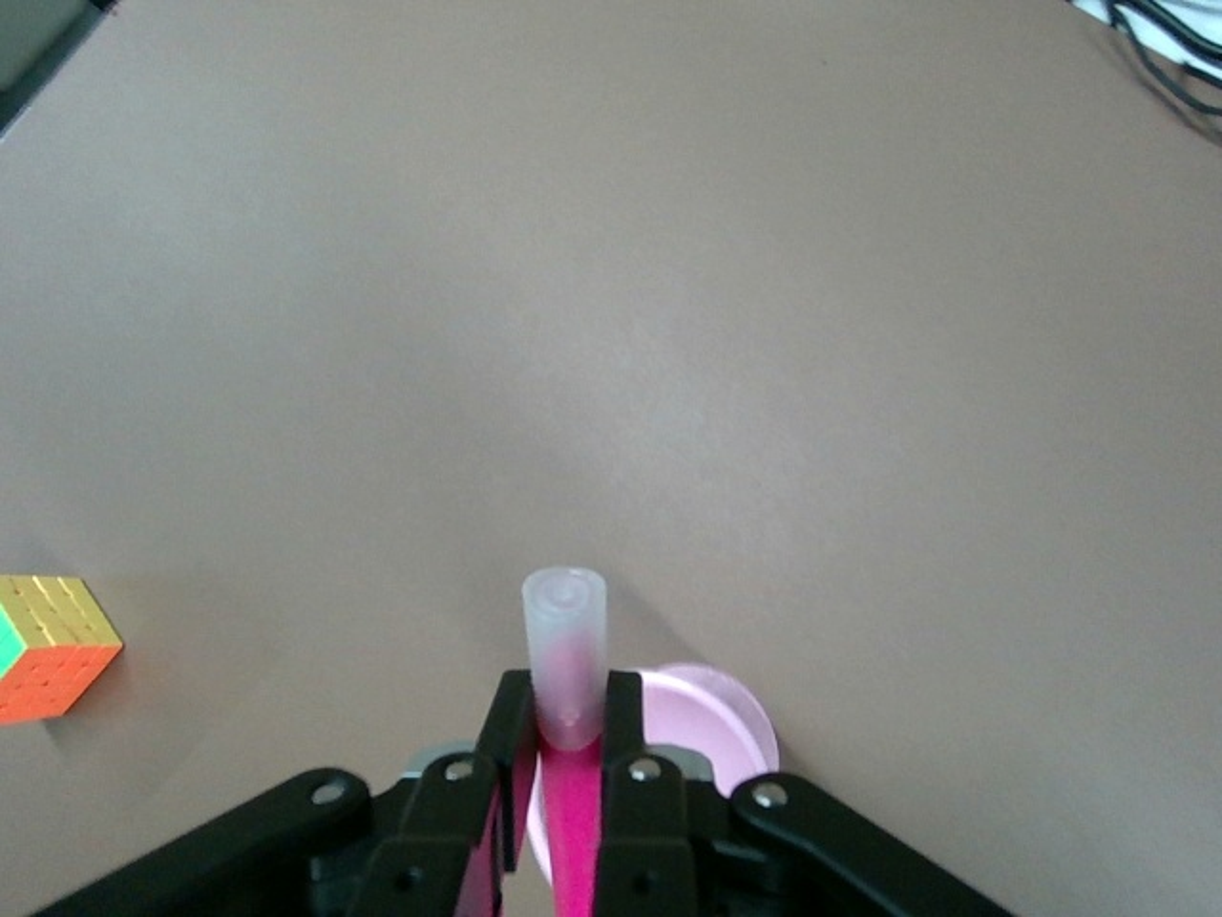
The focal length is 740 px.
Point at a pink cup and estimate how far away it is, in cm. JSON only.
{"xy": [722, 711], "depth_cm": 24.1}
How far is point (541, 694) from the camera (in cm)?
14.3
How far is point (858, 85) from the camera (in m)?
0.375
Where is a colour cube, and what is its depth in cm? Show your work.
Pixel: (56, 646)
Opposite edges: (62, 577), (62, 713)
Size in pixels = 713 - 577 = 136 px
True size ≈ 7.9 cm
Depth = focal length × true size / size in pixels = 740 × 7.9 / 136 = 43.0 cm
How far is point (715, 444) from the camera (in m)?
0.358
